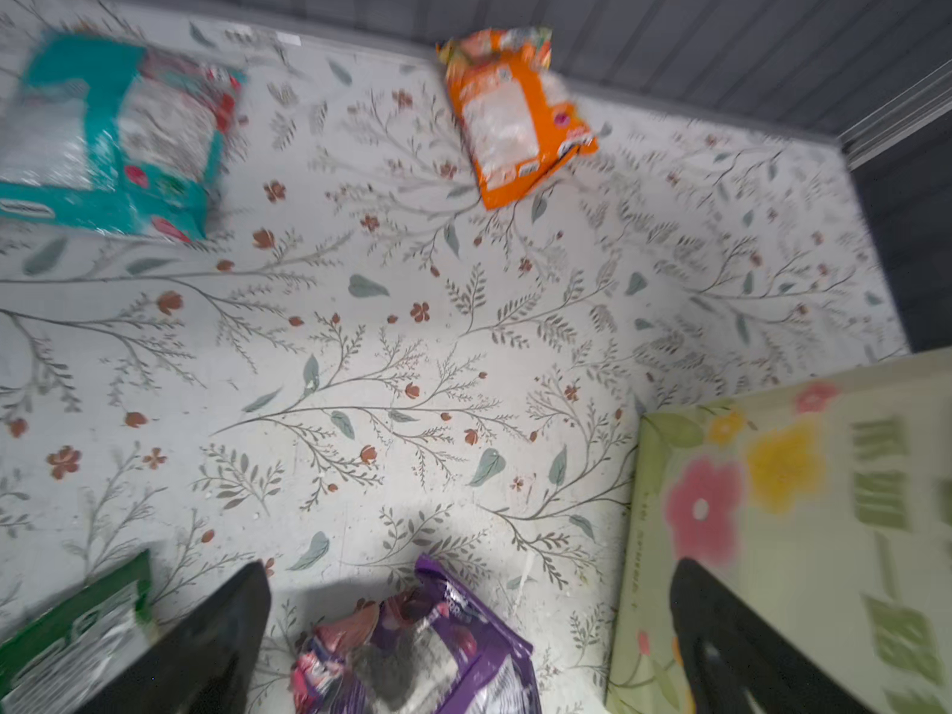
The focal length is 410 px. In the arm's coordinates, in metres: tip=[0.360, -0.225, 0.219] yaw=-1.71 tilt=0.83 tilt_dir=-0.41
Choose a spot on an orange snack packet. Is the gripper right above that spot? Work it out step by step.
Orange snack packet: pixel (522, 128)
Going straight down, the gripper lands at: (380, 531)
Gap right in the image ≈ 0.101 m
Gap up in the image ≈ 0.314 m
Image right, in the arm's axes = (cos(yaw), sin(yaw)) = (cos(-1.71), sin(-1.71)) = (-0.139, -0.990)
Image up, in the arm's axes = (-sin(yaw), cos(yaw)) = (0.990, -0.139)
Move = gap right × image right + gap up × image up = 0.101 × (-0.139, -0.990) + 0.314 × (0.990, -0.139) = (0.297, -0.144) m
New position = tip + move = (0.360, -0.225) + (0.297, -0.144) = (0.657, -0.369) m
Length of the move = √(0.297² + (-0.144)²) = 0.330 m
Lined up (within 0.02 m)? 0.330 ≥ 0.02, so no
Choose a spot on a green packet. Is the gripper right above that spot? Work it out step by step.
Green packet: pixel (73, 649)
Going straight down, the gripper lands at: (380, 531)
Gap right in the image ≈ -0.146 m
Gap up in the image ≈ -0.044 m
Image right, in the arm's axes = (cos(yaw), sin(yaw)) = (cos(-1.71), sin(-1.71)) = (-0.139, -0.990)
Image up, in the arm's axes = (-sin(yaw), cos(yaw)) = (0.990, -0.139)
Move = gap right × image right + gap up × image up = -0.146 × (-0.139, -0.990) + (-0.044) × (0.990, -0.139) = (-0.023, 0.151) m
New position = tip + move = (0.360, -0.225) + (-0.023, 0.151) = (0.337, -0.074) m
Length of the move = √((-0.023)² + 0.151²) = 0.153 m
Lined up (within 0.02 m)? 0.153 ≥ 0.02, so no
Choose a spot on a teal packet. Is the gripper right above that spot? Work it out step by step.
Teal packet: pixel (105, 153)
Going straight down, the gripper lands at: (380, 531)
Gap right in the image ≈ -0.187 m
Gap up in the image ≈ 0.212 m
Image right, in the arm's axes = (cos(yaw), sin(yaw)) = (cos(-1.71), sin(-1.71)) = (-0.139, -0.990)
Image up, in the arm's axes = (-sin(yaw), cos(yaw)) = (0.990, -0.139)
Move = gap right × image right + gap up × image up = -0.187 × (-0.139, -0.990) + 0.212 × (0.990, -0.139) = (0.236, 0.156) m
New position = tip + move = (0.360, -0.225) + (0.236, 0.156) = (0.596, -0.069) m
Length of the move = √(0.236² + 0.156²) = 0.283 m
Lined up (within 0.02 m)? 0.283 ≥ 0.02, so no
